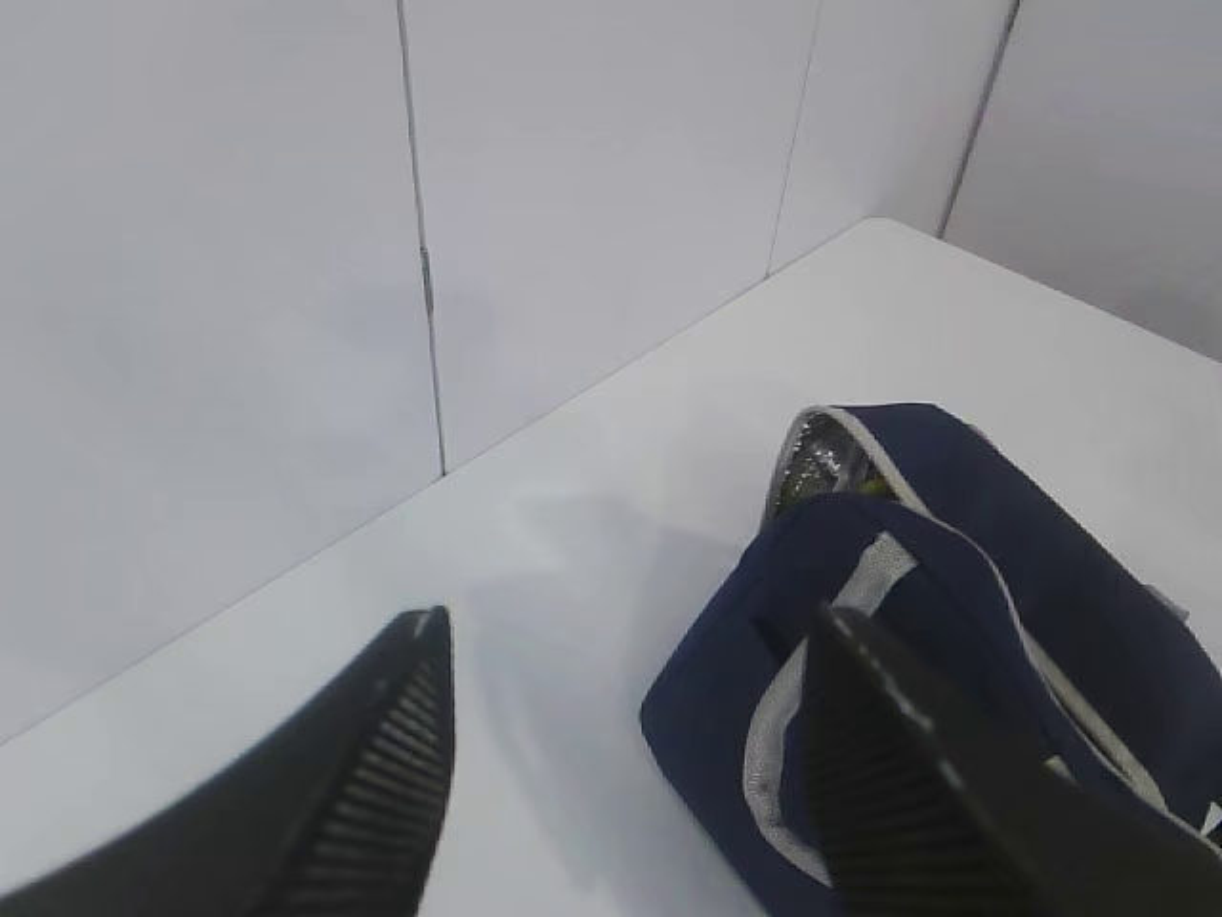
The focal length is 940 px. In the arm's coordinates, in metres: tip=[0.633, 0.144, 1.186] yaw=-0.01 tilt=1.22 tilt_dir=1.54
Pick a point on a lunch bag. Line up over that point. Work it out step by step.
Lunch bag: pixel (991, 514)
Going straight down, the gripper lands: below the picture
Error right in the picture: about 0.178 m
Error up in the picture: about 0.222 m
Picture right, in the arm's axes = (cos(yaw), sin(yaw)) = (cos(-0.01), sin(-0.01)) = (1.000, -0.010)
Picture up, in the arm's axes = (-sin(yaw), cos(yaw)) = (0.010, 1.000)
Move = error right * picture right + error up * picture up = 0.178 * (1.000, -0.010) + 0.222 * (0.010, 1.000) = (0.180, 0.220) m
New position = tip + move = (0.633, 0.144) + (0.180, 0.220) = (0.813, 0.364) m
Distance to move = sqrt(0.180^2 + 0.220^2) = 0.284 m
Lined up before the move (within 0.02 m)? 0.284 >= 0.02, so no
